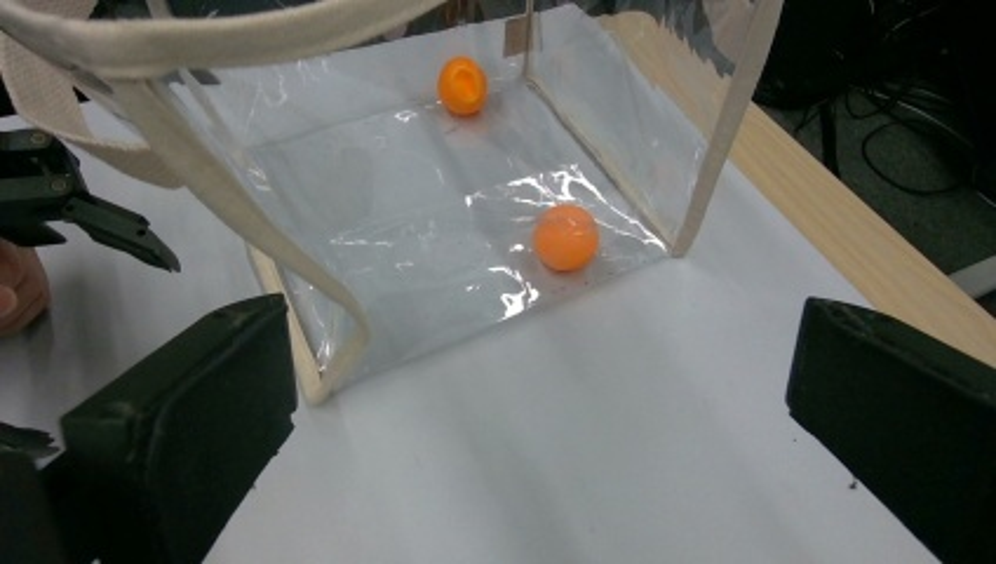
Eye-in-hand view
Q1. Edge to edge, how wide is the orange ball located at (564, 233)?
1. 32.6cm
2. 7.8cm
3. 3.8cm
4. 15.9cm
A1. 3. 3.8cm

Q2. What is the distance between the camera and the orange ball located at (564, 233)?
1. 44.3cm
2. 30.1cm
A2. 2. 30.1cm

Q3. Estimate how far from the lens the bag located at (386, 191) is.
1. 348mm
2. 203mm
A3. 1. 348mm

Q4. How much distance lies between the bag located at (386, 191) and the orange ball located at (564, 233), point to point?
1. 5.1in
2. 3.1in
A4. 1. 5.1in

